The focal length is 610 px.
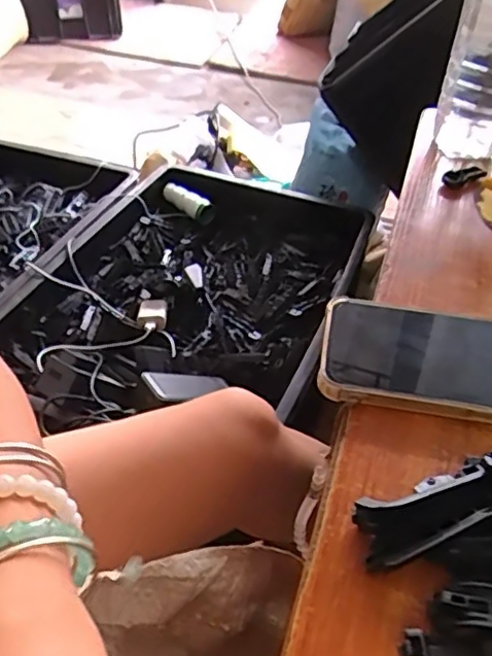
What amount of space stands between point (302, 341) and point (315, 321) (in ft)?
0.137

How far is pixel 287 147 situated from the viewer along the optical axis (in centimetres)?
148.4

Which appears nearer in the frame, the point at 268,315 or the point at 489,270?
the point at 489,270

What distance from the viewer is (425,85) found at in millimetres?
864

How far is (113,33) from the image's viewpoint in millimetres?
2588

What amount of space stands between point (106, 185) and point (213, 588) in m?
0.913

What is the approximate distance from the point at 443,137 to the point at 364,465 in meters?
0.419

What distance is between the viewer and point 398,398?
0.342 m

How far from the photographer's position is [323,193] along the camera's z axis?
3.792 ft

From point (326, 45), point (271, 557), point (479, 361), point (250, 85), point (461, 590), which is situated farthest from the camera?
point (326, 45)

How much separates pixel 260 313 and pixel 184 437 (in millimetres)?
495

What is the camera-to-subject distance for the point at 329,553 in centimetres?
28.3

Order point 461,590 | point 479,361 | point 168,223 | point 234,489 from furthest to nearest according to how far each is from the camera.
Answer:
point 168,223 → point 234,489 → point 479,361 → point 461,590

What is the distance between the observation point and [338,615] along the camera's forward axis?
0.263 metres

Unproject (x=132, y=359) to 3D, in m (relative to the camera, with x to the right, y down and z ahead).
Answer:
(-0.151, 0.042, 0.822)

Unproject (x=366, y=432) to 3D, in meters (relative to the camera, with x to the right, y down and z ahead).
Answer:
(0.066, 0.056, 0.336)

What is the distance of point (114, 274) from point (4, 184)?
350mm

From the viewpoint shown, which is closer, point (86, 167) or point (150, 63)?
point (86, 167)

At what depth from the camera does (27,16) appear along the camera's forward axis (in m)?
2.511

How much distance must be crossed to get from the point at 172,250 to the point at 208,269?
7.6 centimetres

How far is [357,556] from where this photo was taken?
285 millimetres

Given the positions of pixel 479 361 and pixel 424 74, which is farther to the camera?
pixel 424 74

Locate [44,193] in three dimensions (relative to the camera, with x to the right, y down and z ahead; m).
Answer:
(-0.368, -0.247, 1.119)
